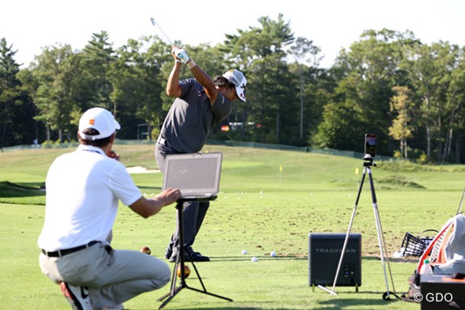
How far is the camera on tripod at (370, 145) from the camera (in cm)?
1375.5
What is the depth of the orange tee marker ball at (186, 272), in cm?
1392.9
